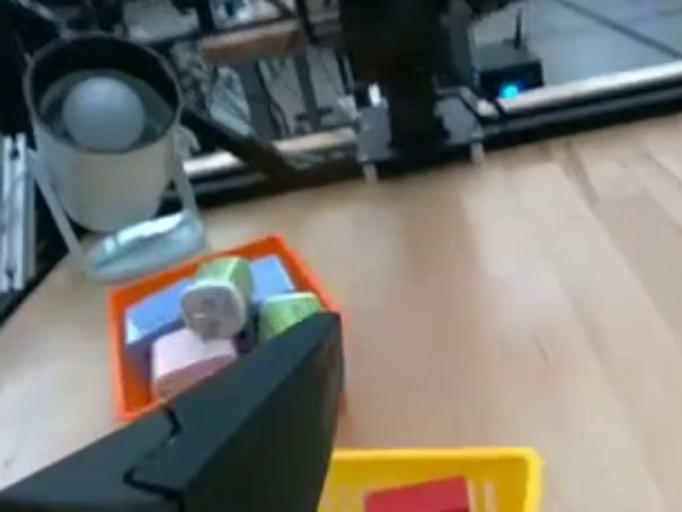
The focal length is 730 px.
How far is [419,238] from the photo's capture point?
0.570m

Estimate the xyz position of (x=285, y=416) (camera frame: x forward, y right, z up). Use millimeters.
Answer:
(84, -6, -18)

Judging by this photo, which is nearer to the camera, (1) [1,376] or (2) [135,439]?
(2) [135,439]

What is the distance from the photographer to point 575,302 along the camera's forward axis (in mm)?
431

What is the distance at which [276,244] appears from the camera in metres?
0.485

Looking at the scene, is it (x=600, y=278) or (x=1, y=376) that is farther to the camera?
(x=1, y=376)

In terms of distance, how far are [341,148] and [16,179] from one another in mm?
302

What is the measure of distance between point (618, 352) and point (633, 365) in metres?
0.014

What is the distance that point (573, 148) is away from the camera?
66.0cm

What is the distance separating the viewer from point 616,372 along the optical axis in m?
0.363

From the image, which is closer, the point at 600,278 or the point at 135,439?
the point at 135,439

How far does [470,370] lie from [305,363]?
0.322 meters

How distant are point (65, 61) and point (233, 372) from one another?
0.569m

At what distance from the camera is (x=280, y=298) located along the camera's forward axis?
1.321ft

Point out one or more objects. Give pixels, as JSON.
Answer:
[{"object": "yellow tray", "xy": [417, 477]}]

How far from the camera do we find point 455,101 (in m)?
0.729

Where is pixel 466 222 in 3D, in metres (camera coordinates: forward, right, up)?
(0.574, 0.101, 0.027)

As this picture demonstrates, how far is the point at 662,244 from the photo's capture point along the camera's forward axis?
1.520 ft
